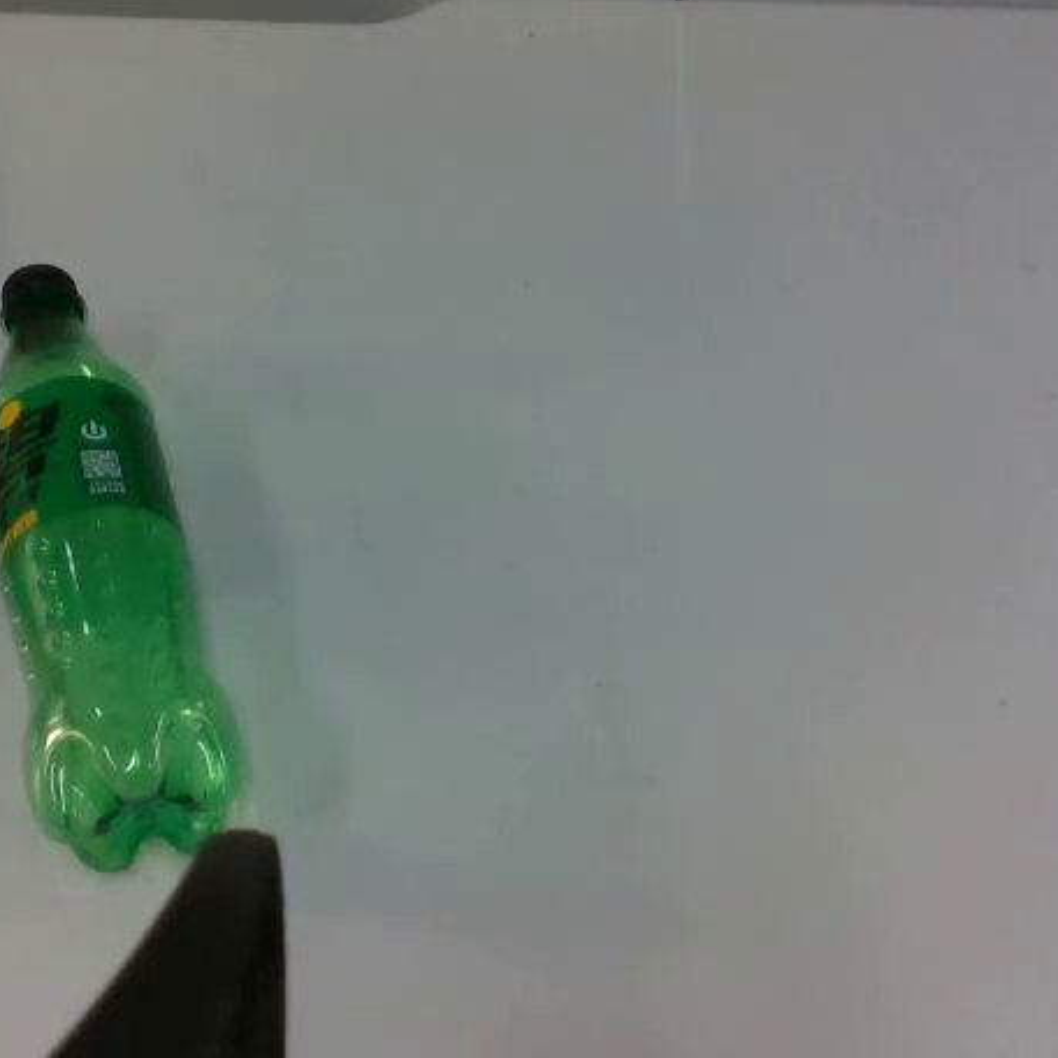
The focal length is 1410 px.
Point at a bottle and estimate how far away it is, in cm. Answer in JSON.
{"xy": [131, 738], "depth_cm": 40.0}
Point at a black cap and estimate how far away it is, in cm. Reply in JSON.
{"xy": [38, 291], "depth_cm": 53.2}
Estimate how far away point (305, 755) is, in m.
0.451
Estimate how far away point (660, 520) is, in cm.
50.8
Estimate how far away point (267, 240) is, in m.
0.612
